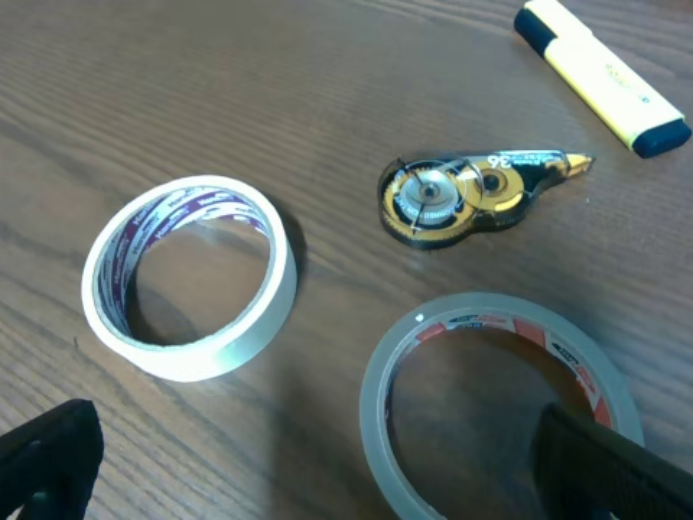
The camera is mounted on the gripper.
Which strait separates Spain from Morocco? The Strait of Gibraltar
Estimate how far the correction tape dispenser at (468, 195) lies from the point at (673, 75) in the physical scene. Give it in inches. In the real scene, the point at (673, 75) and the correction tape dispenser at (468, 195) are separated by 5.5 inches, point to point.
Can you tell how far the yellow highlighter at (598, 75) is from the camera in inches? The yellow highlighter at (598, 75) lies at roughly 9.6 inches from the camera.
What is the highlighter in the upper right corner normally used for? It is normally used for marking important passages of text with a bright, translucent colour.
Please report the distance between the lens and the point at (504, 243). Give it in inches. The point at (504, 243) sits 8.4 inches from the camera.
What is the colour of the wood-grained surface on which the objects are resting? The surface is brown.
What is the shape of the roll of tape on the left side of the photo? A circular ring
